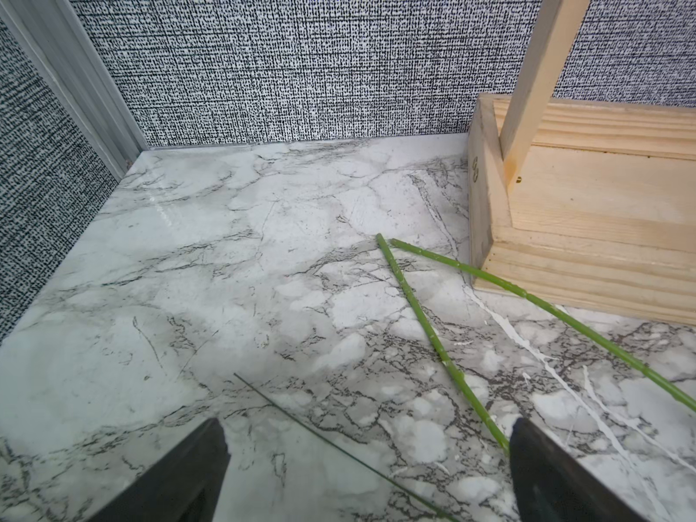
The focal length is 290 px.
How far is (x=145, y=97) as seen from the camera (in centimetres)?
39.1

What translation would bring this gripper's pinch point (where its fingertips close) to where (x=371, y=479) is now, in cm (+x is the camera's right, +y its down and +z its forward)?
(0.8, 5.7, 5.9)

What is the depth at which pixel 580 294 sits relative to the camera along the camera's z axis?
20.5cm

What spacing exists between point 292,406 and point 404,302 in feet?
0.339

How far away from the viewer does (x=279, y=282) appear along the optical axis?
237 mm

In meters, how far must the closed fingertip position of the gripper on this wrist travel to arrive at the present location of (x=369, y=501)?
0.083

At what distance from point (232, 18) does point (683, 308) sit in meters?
0.492

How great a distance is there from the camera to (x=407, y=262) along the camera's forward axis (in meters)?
0.247

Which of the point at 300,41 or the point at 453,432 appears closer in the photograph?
the point at 453,432

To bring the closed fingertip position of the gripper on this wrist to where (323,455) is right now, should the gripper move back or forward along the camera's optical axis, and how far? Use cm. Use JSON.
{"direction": "forward", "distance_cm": 6.7}

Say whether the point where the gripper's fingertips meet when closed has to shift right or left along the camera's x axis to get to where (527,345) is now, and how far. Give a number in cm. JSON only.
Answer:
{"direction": "right", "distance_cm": 12.1}

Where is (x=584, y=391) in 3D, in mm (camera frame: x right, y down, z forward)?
(149, 77, 175)

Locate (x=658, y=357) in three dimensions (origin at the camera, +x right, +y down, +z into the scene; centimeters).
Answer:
(21.1, 6.1, 18.7)

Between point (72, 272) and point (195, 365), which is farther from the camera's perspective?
point (72, 272)

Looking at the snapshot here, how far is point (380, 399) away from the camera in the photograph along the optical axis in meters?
0.178

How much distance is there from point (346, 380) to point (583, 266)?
173mm

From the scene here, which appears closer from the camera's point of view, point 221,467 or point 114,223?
point 221,467

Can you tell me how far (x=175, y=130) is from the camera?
412 millimetres

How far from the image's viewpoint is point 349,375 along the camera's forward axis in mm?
189

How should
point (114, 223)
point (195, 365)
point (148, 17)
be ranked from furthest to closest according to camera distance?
point (148, 17) → point (114, 223) → point (195, 365)

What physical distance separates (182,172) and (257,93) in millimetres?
141

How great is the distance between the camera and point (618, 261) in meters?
0.181

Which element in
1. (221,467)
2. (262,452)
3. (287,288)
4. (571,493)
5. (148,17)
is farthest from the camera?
(148,17)

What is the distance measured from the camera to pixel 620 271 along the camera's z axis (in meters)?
0.185

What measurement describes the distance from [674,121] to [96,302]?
0.567 metres

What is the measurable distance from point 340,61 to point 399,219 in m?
0.232

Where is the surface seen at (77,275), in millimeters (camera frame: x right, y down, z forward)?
(-221, 11, 249)
